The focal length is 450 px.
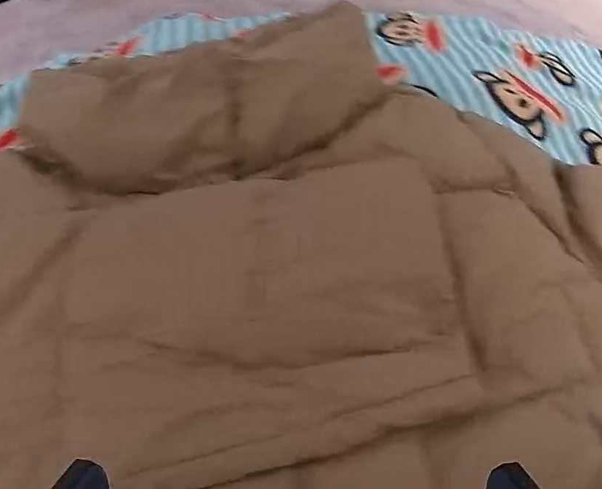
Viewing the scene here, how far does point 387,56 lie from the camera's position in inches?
14.74

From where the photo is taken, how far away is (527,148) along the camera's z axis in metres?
0.29

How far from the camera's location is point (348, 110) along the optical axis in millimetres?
265

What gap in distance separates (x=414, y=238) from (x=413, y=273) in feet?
0.06

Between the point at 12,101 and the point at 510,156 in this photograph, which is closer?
the point at 510,156

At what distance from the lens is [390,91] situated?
0.28 meters

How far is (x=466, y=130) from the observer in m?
0.28

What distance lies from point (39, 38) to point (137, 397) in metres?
0.48

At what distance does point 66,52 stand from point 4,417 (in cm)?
38.4

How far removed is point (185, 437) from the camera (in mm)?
160

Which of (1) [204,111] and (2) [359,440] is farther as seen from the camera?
(1) [204,111]

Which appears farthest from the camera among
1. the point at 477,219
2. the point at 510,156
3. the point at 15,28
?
the point at 15,28

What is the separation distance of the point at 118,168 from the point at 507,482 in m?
0.24

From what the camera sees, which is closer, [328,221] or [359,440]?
[359,440]

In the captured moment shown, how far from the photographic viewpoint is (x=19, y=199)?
0.772ft

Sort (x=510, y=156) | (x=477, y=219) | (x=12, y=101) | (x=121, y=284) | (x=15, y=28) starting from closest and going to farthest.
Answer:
1. (x=121, y=284)
2. (x=477, y=219)
3. (x=510, y=156)
4. (x=12, y=101)
5. (x=15, y=28)

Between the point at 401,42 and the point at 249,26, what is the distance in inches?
5.53

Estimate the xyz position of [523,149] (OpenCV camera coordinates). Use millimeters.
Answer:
(152, -71, 284)

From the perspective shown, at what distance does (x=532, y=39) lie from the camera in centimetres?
43.7

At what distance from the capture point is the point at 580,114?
35.2 centimetres

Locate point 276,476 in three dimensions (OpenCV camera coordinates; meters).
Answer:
(-0.010, 0.091, 0.162)

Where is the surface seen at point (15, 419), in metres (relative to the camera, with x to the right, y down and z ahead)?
(-0.126, 0.071, 0.159)

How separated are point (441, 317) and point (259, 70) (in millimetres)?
174
